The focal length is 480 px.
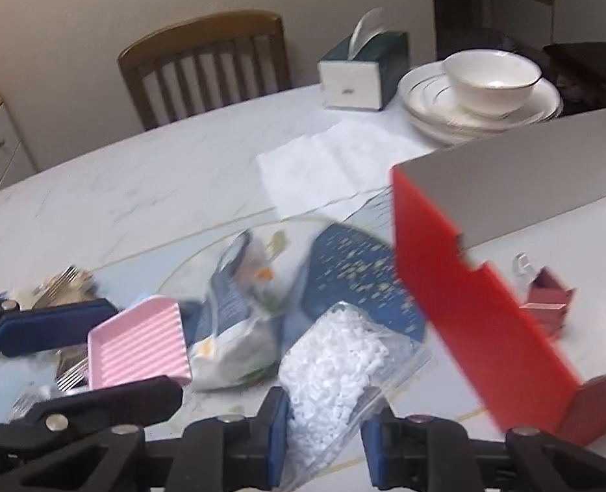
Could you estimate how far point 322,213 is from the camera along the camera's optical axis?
488mm

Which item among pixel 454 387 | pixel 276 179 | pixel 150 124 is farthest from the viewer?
pixel 150 124

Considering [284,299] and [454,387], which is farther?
[284,299]

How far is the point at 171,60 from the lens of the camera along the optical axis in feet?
4.05

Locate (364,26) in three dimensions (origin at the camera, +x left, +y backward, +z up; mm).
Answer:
(-80, -618, 305)

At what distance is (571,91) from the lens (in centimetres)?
208.3

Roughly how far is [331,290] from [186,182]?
0.883 feet

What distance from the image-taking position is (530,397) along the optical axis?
9.07 inches

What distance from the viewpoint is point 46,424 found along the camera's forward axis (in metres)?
0.12

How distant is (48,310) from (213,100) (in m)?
1.27

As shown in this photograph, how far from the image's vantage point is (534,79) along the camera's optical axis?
1.575 feet

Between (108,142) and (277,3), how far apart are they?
2.061ft

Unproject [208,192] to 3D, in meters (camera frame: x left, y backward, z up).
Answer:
(0.111, -0.559, 0.063)

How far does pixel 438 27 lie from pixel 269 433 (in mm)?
3387

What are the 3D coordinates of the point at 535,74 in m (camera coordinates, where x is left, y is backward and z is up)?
(-0.265, -0.490, 0.203)

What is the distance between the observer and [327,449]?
121 millimetres

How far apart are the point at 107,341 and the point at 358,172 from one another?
38.7 centimetres

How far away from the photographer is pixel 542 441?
0.264 ft

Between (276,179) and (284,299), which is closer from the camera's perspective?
(284,299)

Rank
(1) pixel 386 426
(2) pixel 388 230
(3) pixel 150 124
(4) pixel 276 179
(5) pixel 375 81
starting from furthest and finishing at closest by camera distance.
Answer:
(3) pixel 150 124
(5) pixel 375 81
(4) pixel 276 179
(2) pixel 388 230
(1) pixel 386 426

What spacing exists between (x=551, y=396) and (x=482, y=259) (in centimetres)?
20.6

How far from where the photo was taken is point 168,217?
53.3 centimetres

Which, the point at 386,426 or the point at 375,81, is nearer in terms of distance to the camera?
the point at 386,426
